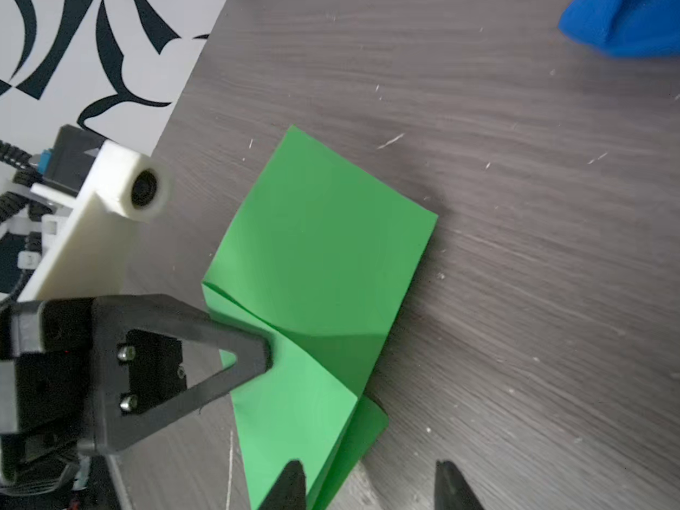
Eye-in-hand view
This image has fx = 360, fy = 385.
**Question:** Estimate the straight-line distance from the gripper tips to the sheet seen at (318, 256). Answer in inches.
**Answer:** Distance is 4.5 inches.

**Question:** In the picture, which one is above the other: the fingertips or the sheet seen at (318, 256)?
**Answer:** The sheet seen at (318, 256) appears above the fingertips in the picture.

